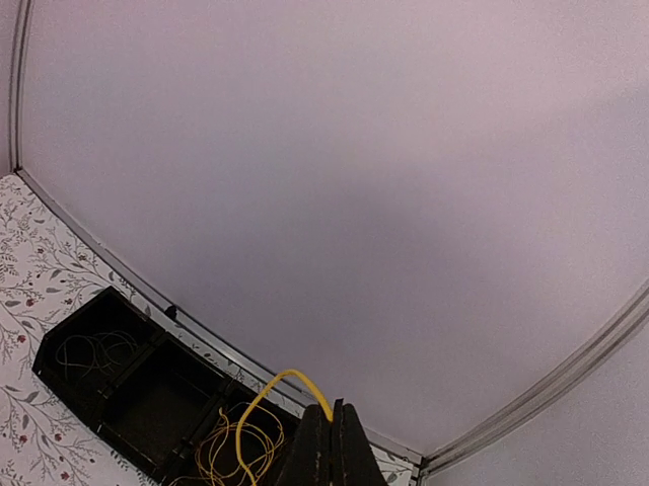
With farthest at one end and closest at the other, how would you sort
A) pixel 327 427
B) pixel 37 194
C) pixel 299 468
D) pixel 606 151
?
pixel 37 194 > pixel 606 151 > pixel 327 427 > pixel 299 468

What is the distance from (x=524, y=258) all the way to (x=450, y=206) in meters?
0.110

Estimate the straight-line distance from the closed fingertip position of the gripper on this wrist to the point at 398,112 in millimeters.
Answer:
315

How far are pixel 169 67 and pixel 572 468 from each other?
72.7 cm

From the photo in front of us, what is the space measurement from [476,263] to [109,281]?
1.979 feet

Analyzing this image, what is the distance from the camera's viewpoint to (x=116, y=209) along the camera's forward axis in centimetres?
55.6

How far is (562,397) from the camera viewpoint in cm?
37.2

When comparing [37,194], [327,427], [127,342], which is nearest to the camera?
[327,427]

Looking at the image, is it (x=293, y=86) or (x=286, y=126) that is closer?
(x=293, y=86)

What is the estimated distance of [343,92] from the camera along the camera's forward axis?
34.7 cm

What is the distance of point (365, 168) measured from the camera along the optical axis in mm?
376

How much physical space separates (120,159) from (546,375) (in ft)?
2.456

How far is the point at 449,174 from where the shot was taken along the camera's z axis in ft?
1.135

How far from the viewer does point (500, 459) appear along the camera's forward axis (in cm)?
40.6

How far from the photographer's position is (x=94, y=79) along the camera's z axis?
45.2 centimetres

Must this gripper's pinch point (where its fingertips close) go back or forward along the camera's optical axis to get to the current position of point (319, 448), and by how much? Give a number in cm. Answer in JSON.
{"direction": "back", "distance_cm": 2.4}

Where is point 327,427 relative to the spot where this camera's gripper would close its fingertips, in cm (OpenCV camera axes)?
(-0.1, -0.3, -1.2)

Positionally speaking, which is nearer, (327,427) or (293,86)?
(327,427)

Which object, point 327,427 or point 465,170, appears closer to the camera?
point 327,427

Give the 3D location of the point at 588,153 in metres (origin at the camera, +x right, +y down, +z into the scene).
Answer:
(0.273, -0.091, 0.279)

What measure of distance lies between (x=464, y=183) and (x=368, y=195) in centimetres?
10.9

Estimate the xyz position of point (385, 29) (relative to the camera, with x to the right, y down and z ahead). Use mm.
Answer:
(61, -214, 302)

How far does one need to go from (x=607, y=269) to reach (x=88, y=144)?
82.7cm

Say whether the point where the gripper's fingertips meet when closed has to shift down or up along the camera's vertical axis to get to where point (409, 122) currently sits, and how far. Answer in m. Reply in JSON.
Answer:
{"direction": "up", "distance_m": 0.175}

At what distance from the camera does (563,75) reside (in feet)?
0.846

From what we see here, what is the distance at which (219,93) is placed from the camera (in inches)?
15.52

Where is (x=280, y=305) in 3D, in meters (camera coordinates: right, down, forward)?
(-0.068, 0.096, 0.506)
